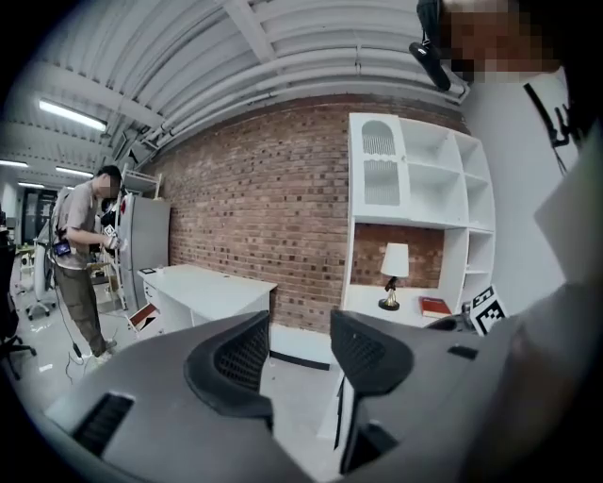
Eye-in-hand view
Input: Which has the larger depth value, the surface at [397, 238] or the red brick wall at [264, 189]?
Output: The red brick wall at [264, 189] lies farther out.
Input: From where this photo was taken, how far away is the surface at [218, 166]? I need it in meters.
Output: 1.33 meters from the camera.
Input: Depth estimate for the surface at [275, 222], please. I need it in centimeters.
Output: Roughly 115 centimeters.
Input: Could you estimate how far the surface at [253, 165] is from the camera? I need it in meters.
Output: It's roughly 1.20 meters from the lens.
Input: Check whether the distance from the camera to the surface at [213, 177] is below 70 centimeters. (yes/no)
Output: no
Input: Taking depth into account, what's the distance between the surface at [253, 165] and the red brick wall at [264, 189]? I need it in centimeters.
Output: Around 28 centimeters.
